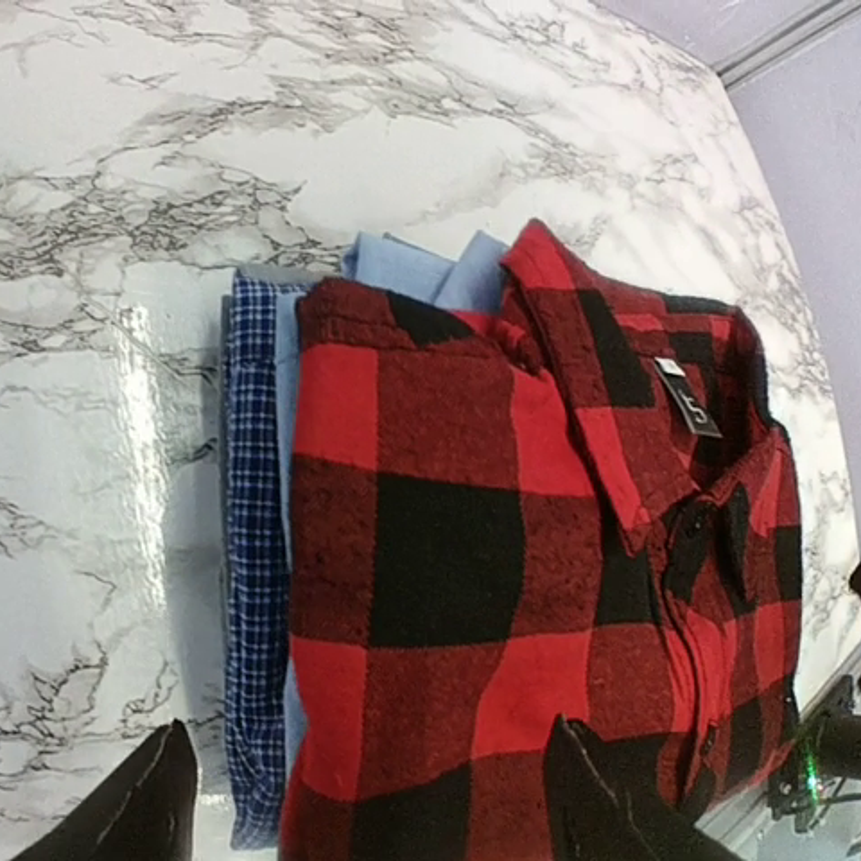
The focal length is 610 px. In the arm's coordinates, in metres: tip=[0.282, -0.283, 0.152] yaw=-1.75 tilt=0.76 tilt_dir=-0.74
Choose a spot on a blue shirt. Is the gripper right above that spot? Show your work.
Blue shirt: at (411, 269)
Going straight down, the gripper lands at: (307, 717)
Offset right in the picture: about 0.052 m
Offset up in the picture: about 0.129 m
Picture right, in the arm's axes = (cos(yaw), sin(yaw)) = (cos(-1.75), sin(-1.75)) = (-0.178, -0.984)
Picture up, in the arm's axes = (-sin(yaw), cos(yaw)) = (0.984, -0.178)
Move = offset right * picture right + offset up * picture up = 0.052 * (-0.178, -0.984) + 0.129 * (0.984, -0.178) = (0.118, -0.074) m
Goal = tip + move = (0.282, -0.283) + (0.118, -0.074) = (0.400, -0.357) m
Length of the move = sqrt(0.118^2 + (-0.074)^2) = 0.139 m
Lined up (within 0.02 m)? 0.139 >= 0.02, so no
